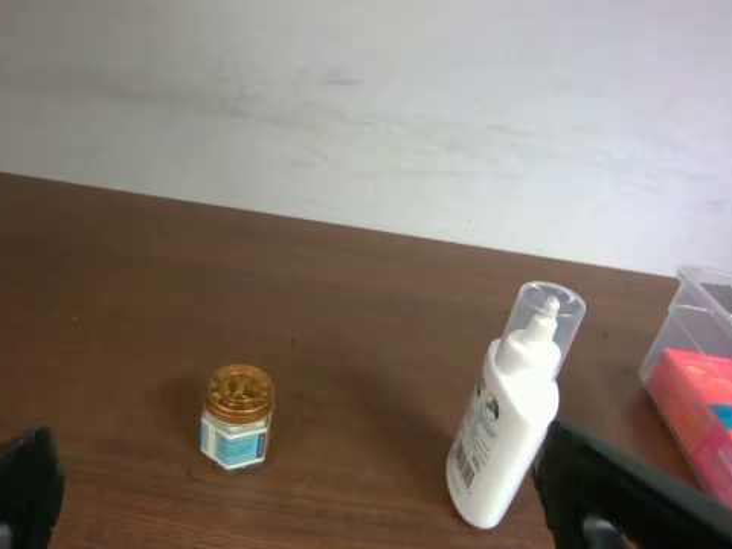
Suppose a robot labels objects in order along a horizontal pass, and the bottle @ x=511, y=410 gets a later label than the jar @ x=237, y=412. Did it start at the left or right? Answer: left
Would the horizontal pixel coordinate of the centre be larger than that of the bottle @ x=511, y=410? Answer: no
